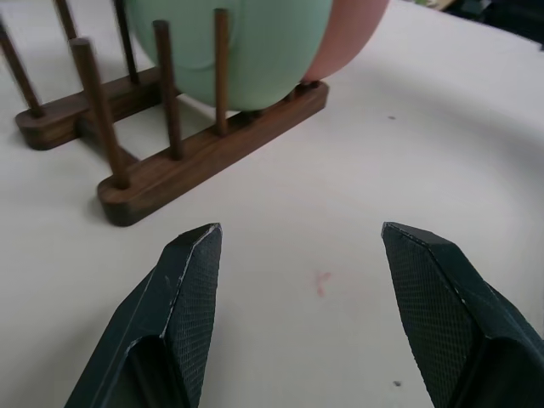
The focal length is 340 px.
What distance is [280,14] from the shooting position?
17.1 cm

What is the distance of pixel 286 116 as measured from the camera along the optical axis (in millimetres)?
268

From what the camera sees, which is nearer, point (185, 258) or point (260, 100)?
point (185, 258)

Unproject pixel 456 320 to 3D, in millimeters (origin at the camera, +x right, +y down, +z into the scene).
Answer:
(36, 22, 64)

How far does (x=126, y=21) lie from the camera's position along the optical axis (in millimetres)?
237

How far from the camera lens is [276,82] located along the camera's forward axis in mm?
208

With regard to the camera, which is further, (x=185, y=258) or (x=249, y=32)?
(x=249, y=32)

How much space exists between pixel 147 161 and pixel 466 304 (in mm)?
184

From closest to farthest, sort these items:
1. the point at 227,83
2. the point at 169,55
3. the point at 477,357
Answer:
the point at 477,357 → the point at 169,55 → the point at 227,83

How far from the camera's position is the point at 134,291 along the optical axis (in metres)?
0.069

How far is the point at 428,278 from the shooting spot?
7.5 cm

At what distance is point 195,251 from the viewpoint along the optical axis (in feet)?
0.261

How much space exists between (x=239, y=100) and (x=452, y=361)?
19.3cm

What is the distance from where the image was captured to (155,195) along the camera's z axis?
19.3cm

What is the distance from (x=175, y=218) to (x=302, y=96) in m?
0.153

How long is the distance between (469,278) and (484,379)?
0.061ft

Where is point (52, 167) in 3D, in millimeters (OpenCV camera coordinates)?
(-143, -25, 214)

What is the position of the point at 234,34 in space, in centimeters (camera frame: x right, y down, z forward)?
(-2.1, -9.4, 18.3)

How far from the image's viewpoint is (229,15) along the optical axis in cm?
17.7

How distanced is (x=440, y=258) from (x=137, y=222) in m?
0.164

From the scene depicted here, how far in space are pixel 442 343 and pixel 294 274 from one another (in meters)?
0.108

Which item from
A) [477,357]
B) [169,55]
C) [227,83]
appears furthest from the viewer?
[227,83]

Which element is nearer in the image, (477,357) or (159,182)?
(477,357)
